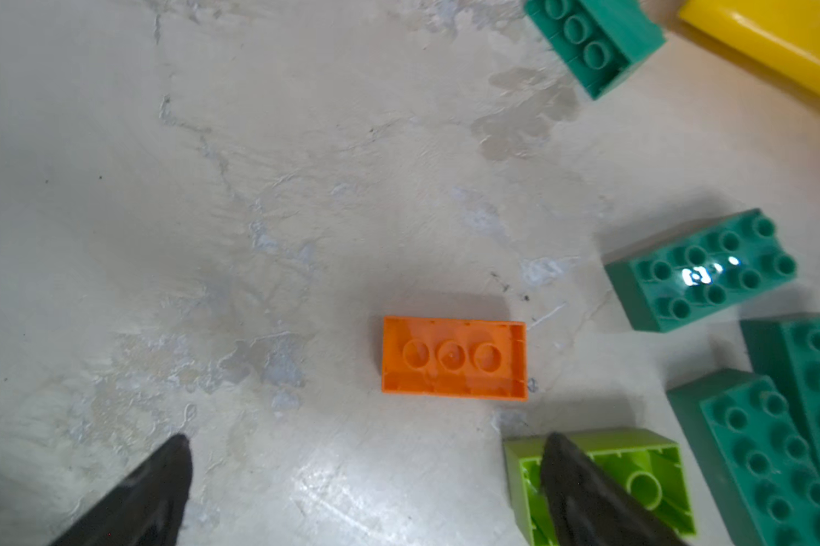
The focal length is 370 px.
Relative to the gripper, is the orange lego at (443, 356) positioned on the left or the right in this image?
right

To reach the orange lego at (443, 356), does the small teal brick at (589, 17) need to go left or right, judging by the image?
left

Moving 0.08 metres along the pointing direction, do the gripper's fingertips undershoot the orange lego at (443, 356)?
no

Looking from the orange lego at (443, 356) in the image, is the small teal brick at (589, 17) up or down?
up

